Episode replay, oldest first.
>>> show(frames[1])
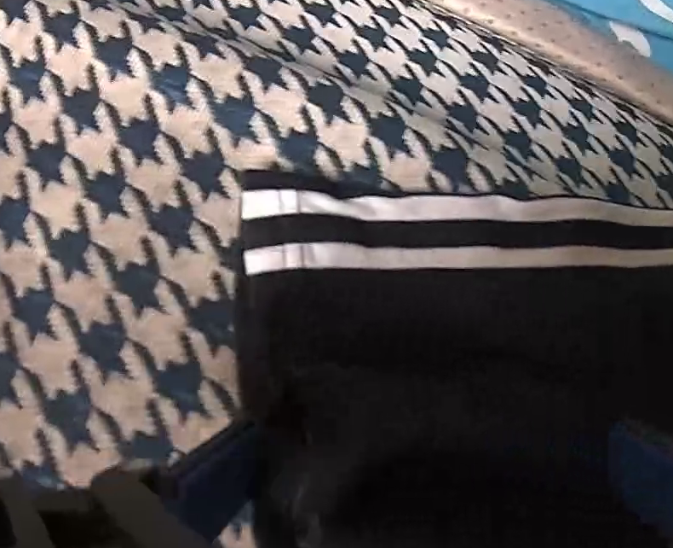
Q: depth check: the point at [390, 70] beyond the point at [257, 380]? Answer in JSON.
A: {"value": true}
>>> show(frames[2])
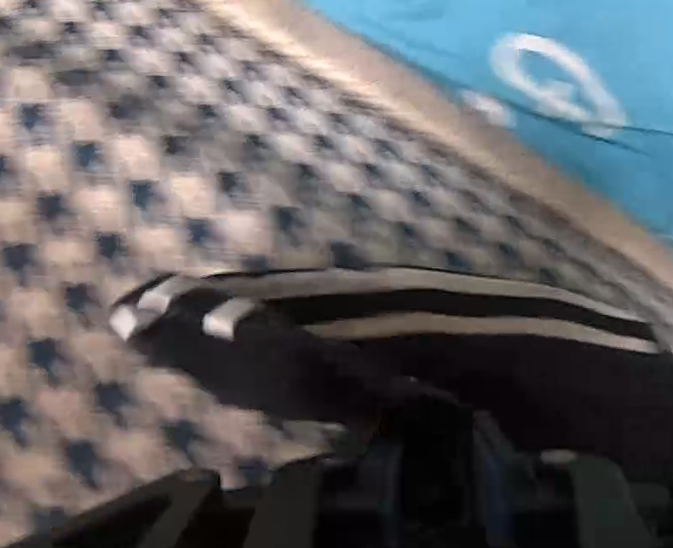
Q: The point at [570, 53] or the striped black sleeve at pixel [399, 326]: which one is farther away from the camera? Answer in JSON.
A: {"value": "point at [570, 53]"}
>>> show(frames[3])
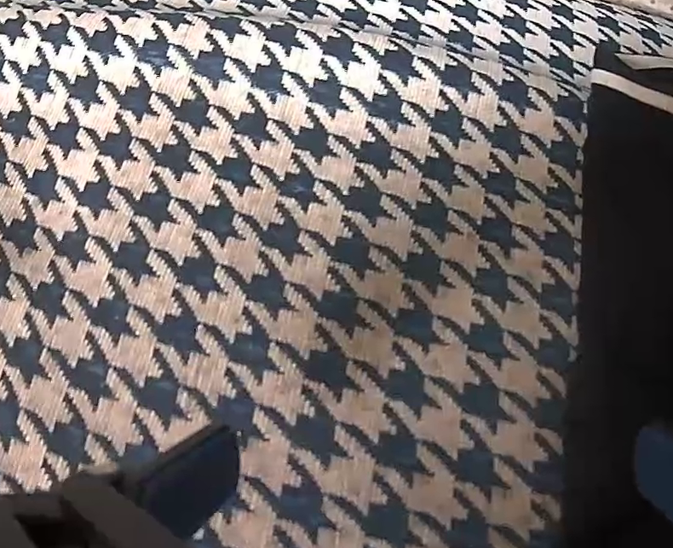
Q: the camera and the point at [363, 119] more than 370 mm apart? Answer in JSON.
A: {"value": false}
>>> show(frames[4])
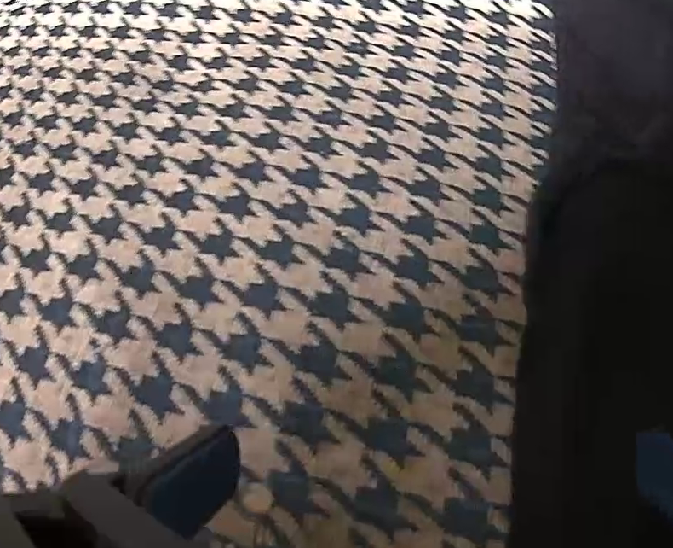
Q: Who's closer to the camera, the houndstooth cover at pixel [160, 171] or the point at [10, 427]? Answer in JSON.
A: {"value": "point at [10, 427]"}
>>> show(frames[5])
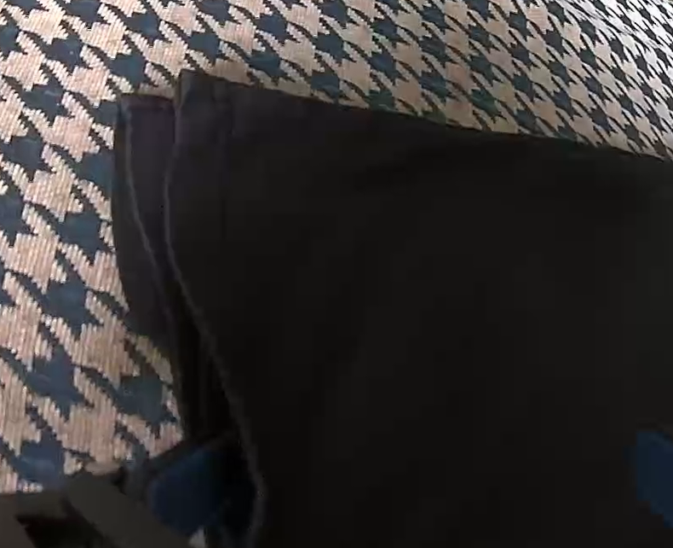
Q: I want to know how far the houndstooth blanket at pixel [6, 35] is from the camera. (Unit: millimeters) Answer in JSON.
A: {"value_mm": 190}
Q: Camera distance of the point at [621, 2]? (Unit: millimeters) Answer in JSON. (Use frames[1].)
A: {"value_mm": 286}
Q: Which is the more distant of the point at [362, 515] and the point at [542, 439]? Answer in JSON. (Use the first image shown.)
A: {"value": "point at [542, 439]"}
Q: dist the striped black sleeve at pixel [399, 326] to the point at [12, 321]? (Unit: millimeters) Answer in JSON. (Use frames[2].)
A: {"value_mm": 129}
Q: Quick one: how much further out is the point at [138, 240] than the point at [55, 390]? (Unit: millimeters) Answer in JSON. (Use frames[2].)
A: {"value_mm": 35}
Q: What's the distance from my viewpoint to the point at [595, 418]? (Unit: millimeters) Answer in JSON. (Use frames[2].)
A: {"value_mm": 245}
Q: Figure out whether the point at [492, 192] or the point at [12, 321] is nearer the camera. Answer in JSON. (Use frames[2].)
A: {"value": "point at [12, 321]"}
